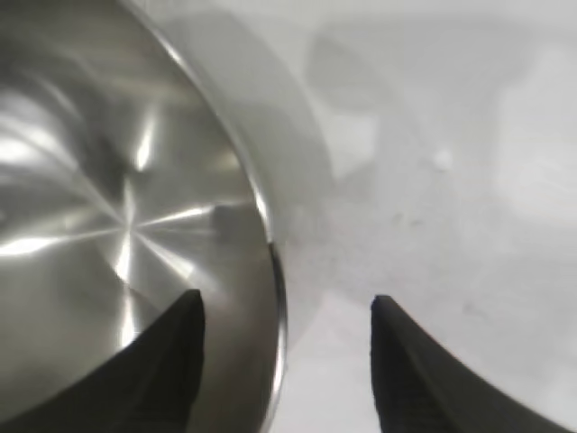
depth at point (459, 327)	24 centimeters.
depth to point (243, 69)	24 centimeters.
depth to point (266, 122)	24 centimeters.
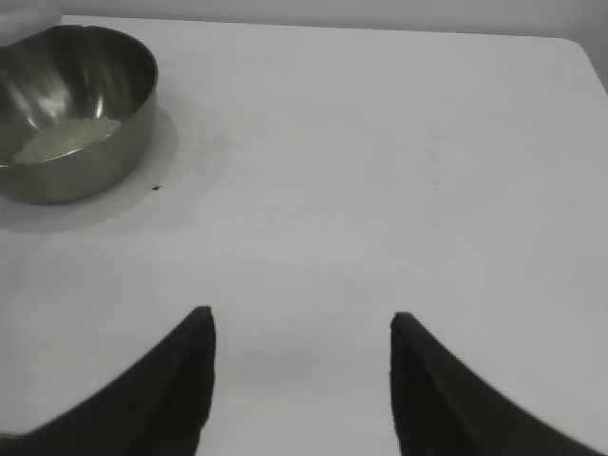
depth at point (24, 330)	35 centimeters.
depth to point (329, 83)	53 centimeters.
depth to point (345, 359)	34 centimeters.
